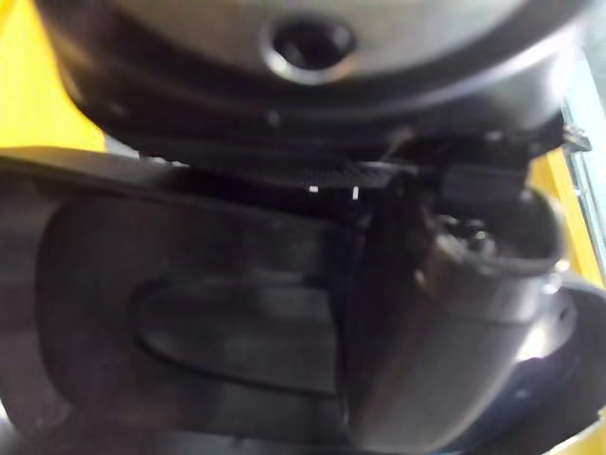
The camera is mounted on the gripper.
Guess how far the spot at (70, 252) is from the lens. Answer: 4.0 inches
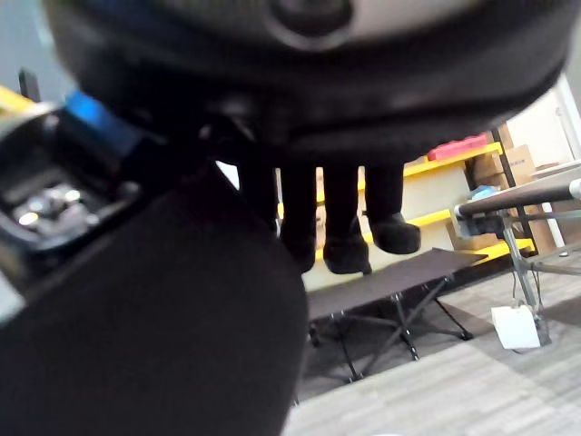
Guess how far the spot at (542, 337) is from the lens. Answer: 49.1 inches
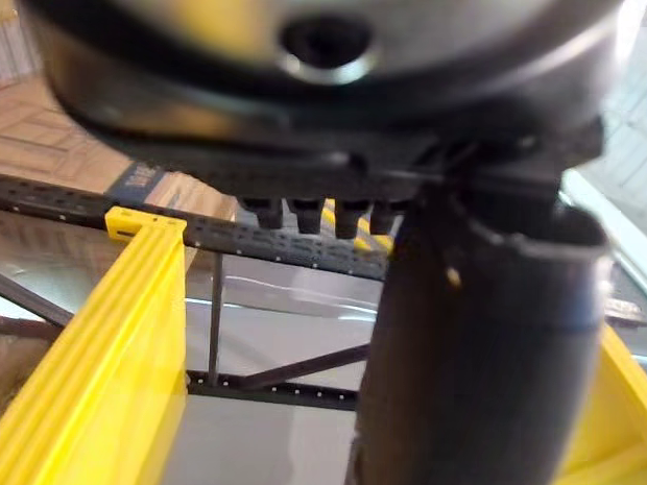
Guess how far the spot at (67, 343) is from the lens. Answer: 11.0 inches
